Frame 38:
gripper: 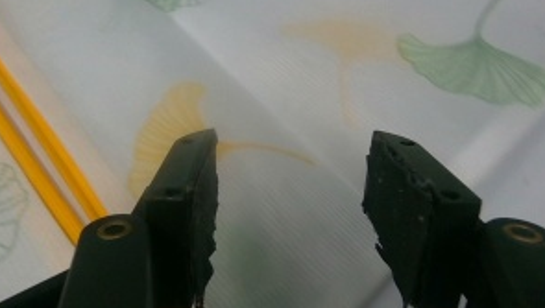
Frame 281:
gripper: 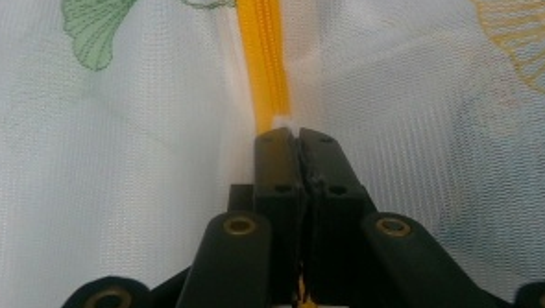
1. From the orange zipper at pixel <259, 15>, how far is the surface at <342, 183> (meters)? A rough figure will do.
0.07 metres
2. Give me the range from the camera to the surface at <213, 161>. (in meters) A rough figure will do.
0.10 metres
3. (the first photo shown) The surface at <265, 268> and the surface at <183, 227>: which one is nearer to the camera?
The surface at <183, 227>
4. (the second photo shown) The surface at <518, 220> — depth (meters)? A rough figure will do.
0.12 metres
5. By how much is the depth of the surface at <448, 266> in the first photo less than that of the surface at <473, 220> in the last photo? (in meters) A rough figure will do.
0.05 metres
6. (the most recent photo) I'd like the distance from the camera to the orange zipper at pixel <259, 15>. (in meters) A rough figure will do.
0.12 metres
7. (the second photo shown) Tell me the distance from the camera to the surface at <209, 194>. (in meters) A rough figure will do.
0.10 metres
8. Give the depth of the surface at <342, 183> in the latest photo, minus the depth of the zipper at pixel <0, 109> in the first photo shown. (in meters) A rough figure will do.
-0.07 metres
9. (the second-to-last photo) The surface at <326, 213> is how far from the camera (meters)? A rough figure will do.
0.14 metres
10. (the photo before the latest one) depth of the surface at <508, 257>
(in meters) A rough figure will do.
0.06 metres
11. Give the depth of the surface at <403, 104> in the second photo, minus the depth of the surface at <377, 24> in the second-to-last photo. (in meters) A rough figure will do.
-0.05 metres
